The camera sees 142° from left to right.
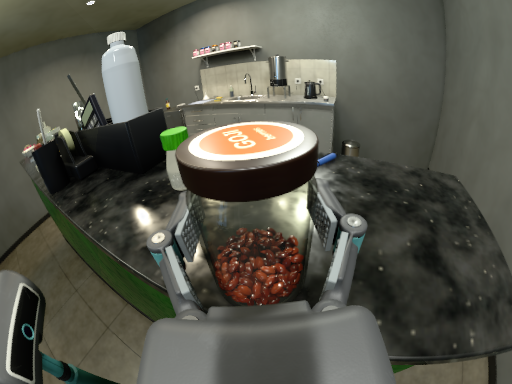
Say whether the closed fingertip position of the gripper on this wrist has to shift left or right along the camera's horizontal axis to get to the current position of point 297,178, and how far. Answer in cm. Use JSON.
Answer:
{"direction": "right", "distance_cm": 1.7}

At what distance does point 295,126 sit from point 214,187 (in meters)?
0.06

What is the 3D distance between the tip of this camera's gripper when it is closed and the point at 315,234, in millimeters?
90

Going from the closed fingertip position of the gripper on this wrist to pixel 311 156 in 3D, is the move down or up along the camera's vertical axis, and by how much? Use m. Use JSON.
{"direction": "up", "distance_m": 0.023}

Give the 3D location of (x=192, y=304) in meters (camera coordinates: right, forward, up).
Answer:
(-0.026, 0.074, -0.046)

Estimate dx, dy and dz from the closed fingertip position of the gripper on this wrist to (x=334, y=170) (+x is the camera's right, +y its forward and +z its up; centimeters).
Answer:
(12.1, 16.4, 4.2)

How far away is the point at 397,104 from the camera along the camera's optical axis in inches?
85.56

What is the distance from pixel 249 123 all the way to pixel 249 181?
61 millimetres

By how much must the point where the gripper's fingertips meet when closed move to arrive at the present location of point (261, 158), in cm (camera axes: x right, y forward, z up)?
(0.3, -6.0, 2.1)

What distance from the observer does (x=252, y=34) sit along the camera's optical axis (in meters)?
2.41

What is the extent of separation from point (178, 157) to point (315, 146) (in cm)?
5.9

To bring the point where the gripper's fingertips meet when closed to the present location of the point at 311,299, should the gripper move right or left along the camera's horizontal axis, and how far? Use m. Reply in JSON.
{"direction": "right", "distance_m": 0.043}

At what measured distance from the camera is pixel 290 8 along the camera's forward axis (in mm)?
2001

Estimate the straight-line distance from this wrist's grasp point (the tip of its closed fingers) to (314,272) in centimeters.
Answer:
7.9

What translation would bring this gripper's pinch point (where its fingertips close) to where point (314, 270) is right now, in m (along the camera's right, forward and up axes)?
(0.050, 0.024, -0.057)

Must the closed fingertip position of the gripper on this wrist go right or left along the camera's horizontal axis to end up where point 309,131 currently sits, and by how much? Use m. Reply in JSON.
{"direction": "right", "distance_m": 0.028}

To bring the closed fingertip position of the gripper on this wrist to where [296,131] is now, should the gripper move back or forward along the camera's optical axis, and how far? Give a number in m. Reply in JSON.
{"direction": "back", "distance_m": 0.035}

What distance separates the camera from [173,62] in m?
3.10

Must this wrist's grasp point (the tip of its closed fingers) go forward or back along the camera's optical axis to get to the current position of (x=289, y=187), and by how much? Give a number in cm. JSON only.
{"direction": "back", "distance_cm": 5.7}

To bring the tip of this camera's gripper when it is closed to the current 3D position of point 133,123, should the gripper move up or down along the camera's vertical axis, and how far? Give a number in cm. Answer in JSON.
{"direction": "up", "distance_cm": 12.8}
